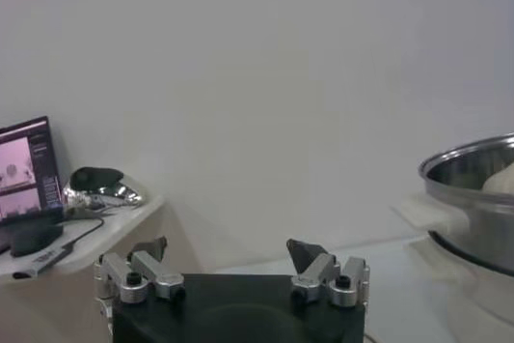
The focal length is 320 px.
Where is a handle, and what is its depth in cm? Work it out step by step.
Location: (429, 214)
Endpoints: (401, 203), (465, 231)
Size in the image = √((465 − 401)² + (231 − 203)²) = 70 px
Physical size ≈ 7.0 cm
Depth = focal length × physical size ÷ size in the image = 320 × 7.0 ÷ 70 = 32.0 cm
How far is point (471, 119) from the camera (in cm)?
64.5
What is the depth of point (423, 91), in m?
0.65
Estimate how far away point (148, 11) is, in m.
0.72
